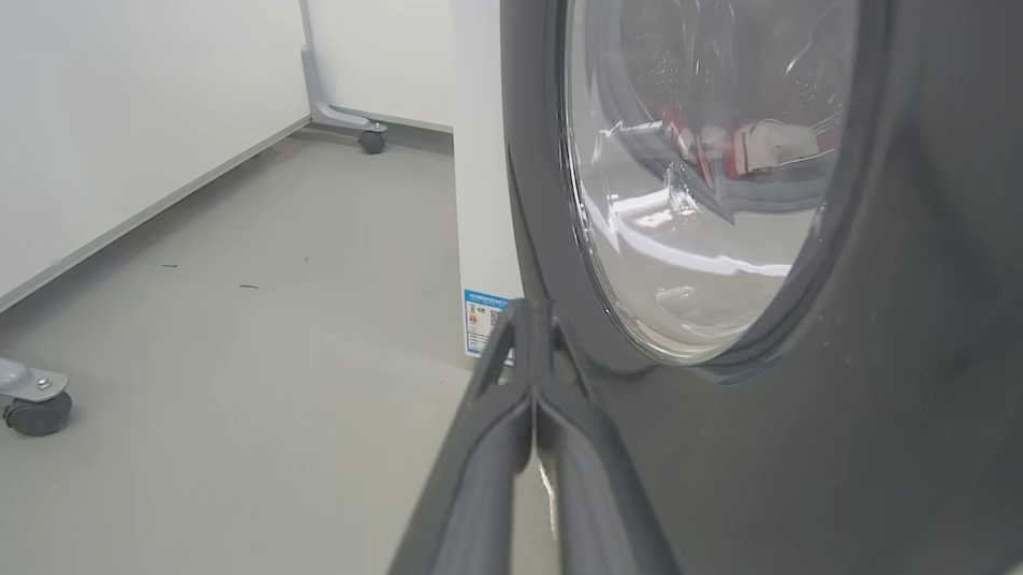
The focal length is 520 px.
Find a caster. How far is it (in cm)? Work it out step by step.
Location: (33, 417)
Endpoints: (5, 421), (69, 411)
Size in pixels = sqrt((69 - 5)**2 + (421 - 411)**2) = 65 px
Real size ~ 6.6 cm
Distance from the camera = focal length * real size / size in pixels = 520 * 6.6 / 65 = 52.8 cm
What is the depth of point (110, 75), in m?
0.74
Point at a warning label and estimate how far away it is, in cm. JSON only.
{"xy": [482, 305], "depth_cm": 62.3}
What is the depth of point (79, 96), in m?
0.71
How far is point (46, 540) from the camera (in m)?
0.47
